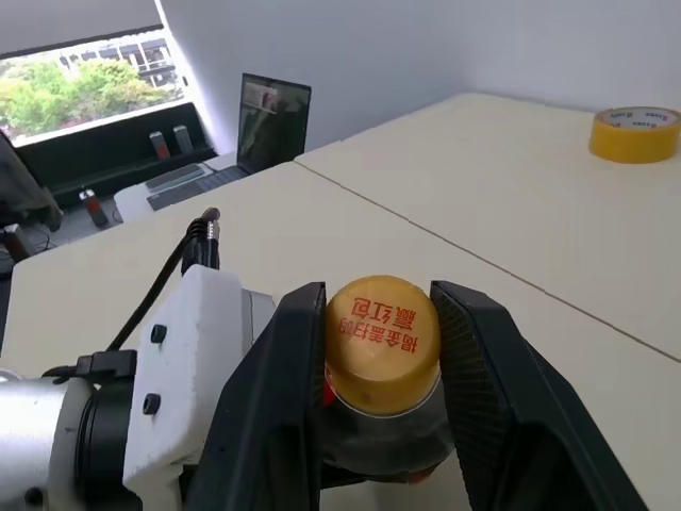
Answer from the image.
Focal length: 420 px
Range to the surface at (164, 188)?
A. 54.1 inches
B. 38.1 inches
B
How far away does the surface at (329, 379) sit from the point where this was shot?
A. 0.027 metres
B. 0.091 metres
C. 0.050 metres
B
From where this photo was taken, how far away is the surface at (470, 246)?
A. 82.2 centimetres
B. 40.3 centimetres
B
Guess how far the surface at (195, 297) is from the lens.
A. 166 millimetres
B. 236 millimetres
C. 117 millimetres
C
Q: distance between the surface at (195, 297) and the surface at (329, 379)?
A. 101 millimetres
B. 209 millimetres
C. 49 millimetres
C
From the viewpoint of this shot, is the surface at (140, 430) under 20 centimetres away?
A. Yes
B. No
A
